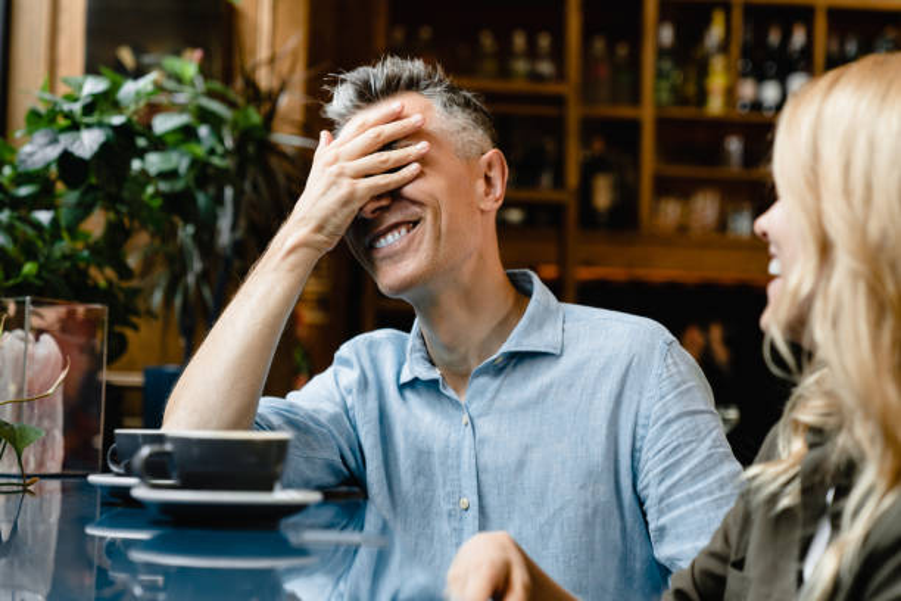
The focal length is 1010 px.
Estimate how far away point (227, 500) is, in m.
0.788
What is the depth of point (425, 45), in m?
4.621
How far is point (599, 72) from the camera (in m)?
4.641
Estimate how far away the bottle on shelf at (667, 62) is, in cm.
467.6
